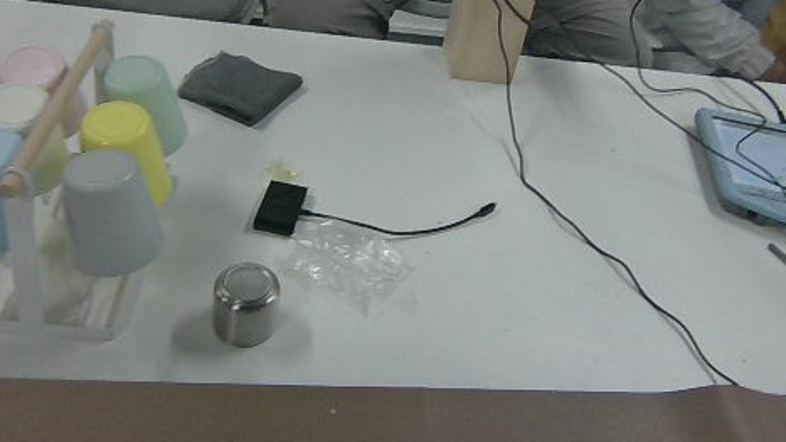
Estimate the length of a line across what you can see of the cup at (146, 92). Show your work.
Physical size ≈ 9.7 cm
Edge pixels: (112, 61), (186, 130)
Size in the image = sqrt((186 - 112)^2 + (130 - 61)^2) = 101 px
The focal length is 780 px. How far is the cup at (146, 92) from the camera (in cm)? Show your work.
Distance = focal length * physical size / size in the image = 780 * 9.7 / 101 = 74.9 cm
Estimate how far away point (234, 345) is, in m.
0.678
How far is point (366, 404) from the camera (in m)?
0.571
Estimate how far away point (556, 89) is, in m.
1.186
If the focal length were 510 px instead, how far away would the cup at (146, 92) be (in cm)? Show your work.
Distance = focal length * physical size / size in the image = 510 * 9.7 / 101 = 49.0 cm
